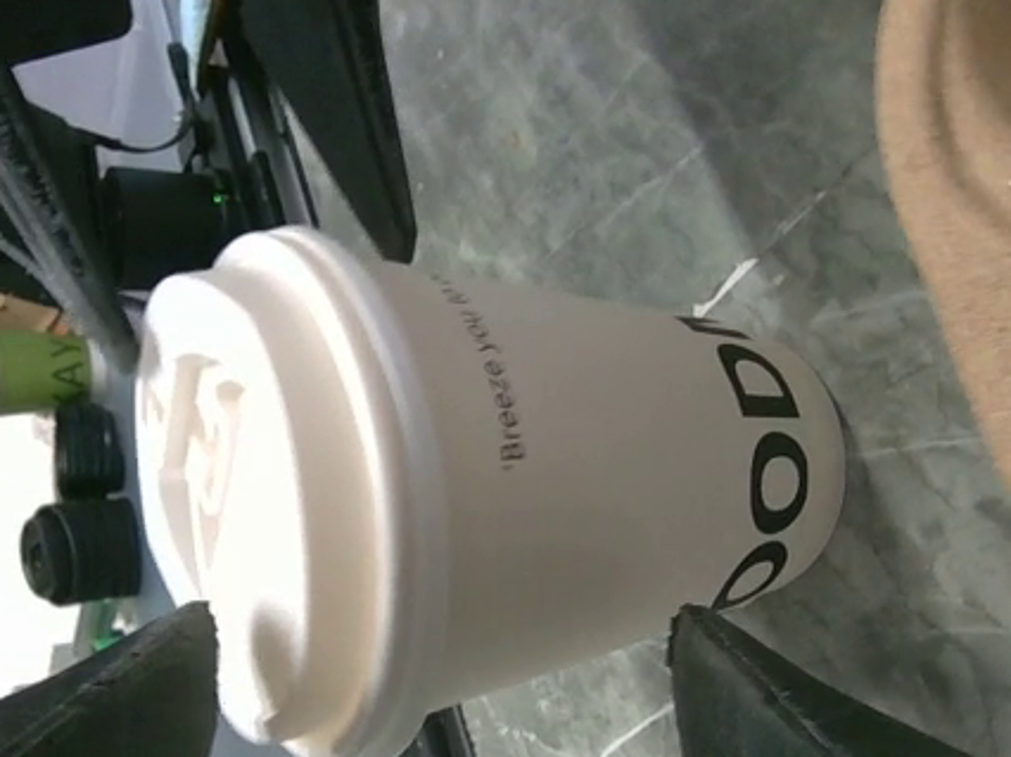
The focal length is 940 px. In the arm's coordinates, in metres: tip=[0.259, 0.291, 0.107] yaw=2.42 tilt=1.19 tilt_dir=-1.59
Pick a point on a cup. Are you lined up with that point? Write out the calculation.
Cup: at (430, 492)
Going straight down, the gripper lands at: (445, 625)
Error right in the picture ≈ 0.019 m
Error up in the picture ≈ 0.022 m
Picture right, in the arm's axes = (cos(yaw), sin(yaw)) = (cos(2.42), sin(2.42)) = (-0.751, 0.661)
Picture up, in the arm's axes = (-sin(yaw), cos(yaw)) = (-0.661, -0.751)
Move = error right · picture right + error up · picture up = 0.019 · (-0.751, 0.661) + 0.022 · (-0.661, -0.751) = (-0.029, -0.004) m
New position = tip + move = (0.259, 0.291) + (-0.029, -0.004) = (0.230, 0.287) m
Length of the move = √((-0.029)² + (-0.004)²) = 0.029 m
Lined up (within 0.02 m)? 0.029 ≥ 0.02, so no
